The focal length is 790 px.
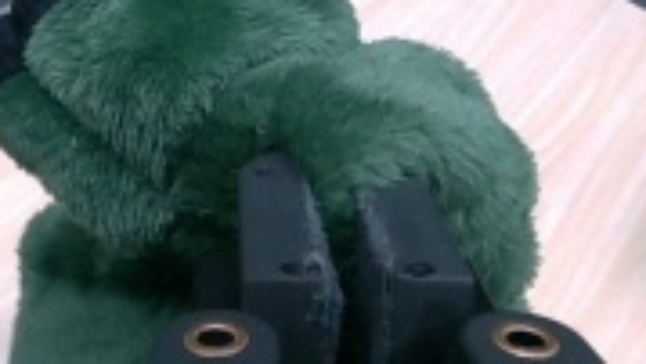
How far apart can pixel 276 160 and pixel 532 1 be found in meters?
0.532

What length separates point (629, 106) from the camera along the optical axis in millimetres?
550

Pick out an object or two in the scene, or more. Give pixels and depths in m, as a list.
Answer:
- plush toy (211,73): 0.129 m

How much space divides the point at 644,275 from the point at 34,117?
41.4 cm

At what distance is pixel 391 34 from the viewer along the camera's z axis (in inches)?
22.17

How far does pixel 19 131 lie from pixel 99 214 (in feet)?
0.075

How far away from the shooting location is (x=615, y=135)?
1.747ft

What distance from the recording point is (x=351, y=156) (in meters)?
0.106

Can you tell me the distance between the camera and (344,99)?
11.4 centimetres

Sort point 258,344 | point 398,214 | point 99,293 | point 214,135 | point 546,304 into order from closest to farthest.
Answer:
point 258,344, point 398,214, point 214,135, point 99,293, point 546,304

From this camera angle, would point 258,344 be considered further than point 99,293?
No

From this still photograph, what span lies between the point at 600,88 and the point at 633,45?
2.23 inches

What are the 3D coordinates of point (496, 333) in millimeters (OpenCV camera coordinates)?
(16, 14, 77)

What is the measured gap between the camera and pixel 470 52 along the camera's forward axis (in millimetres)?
561

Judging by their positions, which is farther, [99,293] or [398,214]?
[99,293]

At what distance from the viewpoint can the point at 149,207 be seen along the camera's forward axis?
0.132 m

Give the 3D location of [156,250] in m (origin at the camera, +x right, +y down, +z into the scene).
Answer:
(-0.029, 0.012, 0.135)

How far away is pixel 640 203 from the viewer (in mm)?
502
